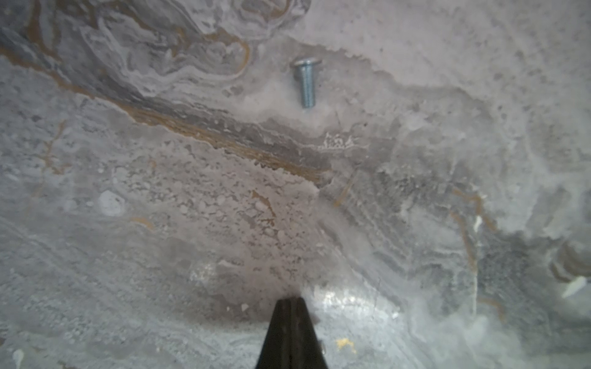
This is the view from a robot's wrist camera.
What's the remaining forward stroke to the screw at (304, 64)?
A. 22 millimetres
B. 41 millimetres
A
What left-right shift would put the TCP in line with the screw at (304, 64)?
Right: 5 millimetres
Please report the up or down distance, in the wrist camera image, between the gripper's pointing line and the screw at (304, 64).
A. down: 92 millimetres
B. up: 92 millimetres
B
